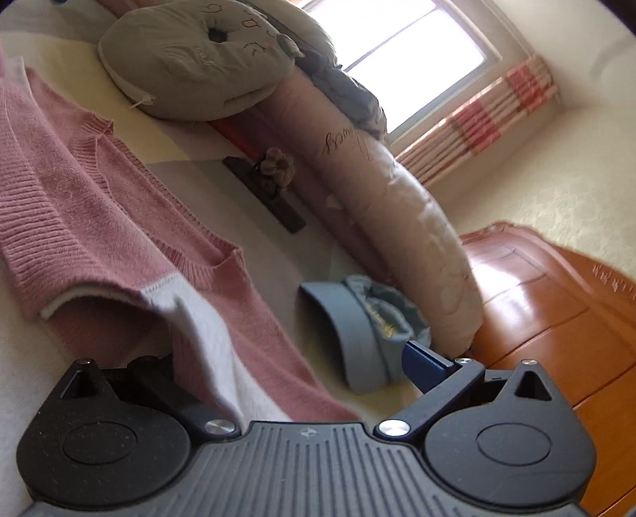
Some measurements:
How much more remote from the camera is pixel x=443, y=162 than pixel x=119, y=135 in centimeters? Leave out the unit.
170.4

Tell me the depth offset from pixel x=514, y=482 to pixel x=97, y=166. Answer in centimeters. Leave out the unit.
14.9

Quick check: how far is pixel x=97, y=166 from pixel x=246, y=195 in centimeters? Leave out the unit.
22.7

How far back from the lens is pixel x=246, y=195 in centimeters? Leave out the unit.
39.3

How far is pixel x=143, y=100 from me, looking through this camera in centimeters? Leave out the unit.
29.3

